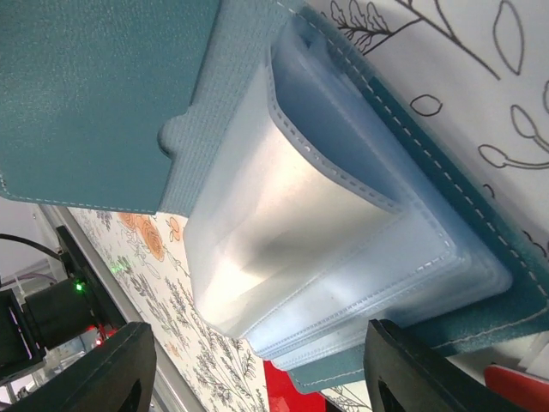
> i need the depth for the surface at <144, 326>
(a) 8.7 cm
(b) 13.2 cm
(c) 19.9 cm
a
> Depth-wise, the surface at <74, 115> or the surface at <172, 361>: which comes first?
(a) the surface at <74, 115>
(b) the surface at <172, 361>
a
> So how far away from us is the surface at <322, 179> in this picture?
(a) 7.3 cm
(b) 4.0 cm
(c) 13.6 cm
a
